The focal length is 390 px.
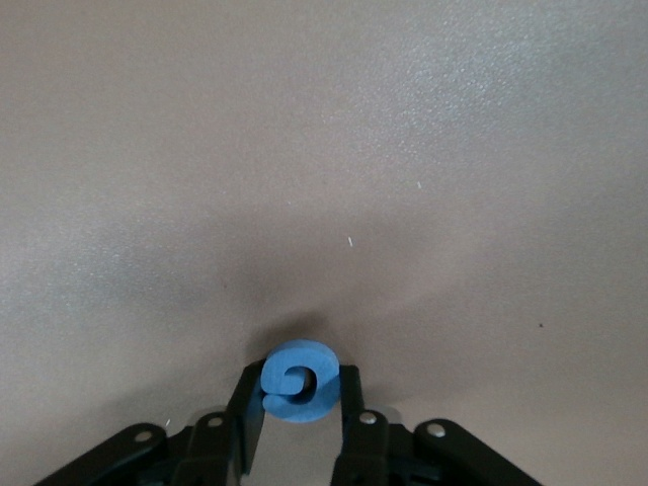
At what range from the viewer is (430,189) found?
0.146 metres

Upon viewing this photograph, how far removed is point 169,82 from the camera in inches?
5.54

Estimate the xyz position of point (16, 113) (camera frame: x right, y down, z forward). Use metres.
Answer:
(-0.114, -0.048, 0.143)

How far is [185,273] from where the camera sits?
0.151 meters

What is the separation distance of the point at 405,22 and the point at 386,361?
126mm

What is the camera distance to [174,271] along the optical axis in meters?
0.151

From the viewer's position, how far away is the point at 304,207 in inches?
5.78

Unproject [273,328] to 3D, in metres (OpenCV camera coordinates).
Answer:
(-0.021, 0.033, 0.154)

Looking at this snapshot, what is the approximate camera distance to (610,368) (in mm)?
155

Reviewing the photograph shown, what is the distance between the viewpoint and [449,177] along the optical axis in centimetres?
14.5

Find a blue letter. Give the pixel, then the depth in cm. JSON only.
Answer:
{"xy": [297, 381], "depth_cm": 14.9}

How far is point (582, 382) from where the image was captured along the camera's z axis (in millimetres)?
156

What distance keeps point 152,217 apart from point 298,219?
0.181ft

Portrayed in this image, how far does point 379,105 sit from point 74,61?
0.365ft

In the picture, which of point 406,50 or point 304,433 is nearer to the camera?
point 406,50

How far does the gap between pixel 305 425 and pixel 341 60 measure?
0.142 meters
